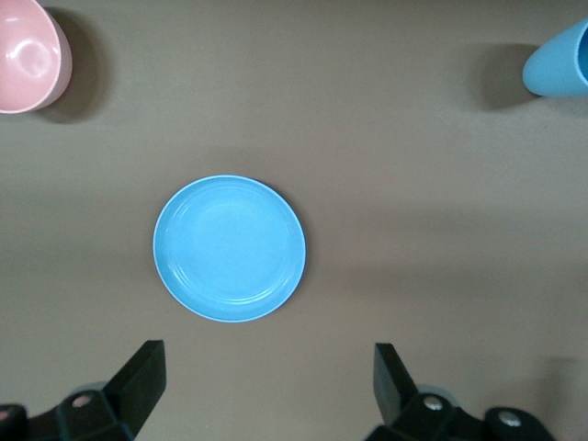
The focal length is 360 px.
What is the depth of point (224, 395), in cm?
53.3
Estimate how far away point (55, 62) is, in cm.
42.7
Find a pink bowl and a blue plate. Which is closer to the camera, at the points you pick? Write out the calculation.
Pink bowl: pixel (35, 59), depth ~ 43.2 cm
Blue plate: pixel (230, 248), depth ~ 48.0 cm
Compare the depths: 43.2 < 48.0
Closer: pink bowl
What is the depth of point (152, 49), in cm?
43.5
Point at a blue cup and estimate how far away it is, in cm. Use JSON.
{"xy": [556, 71], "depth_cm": 36.9}
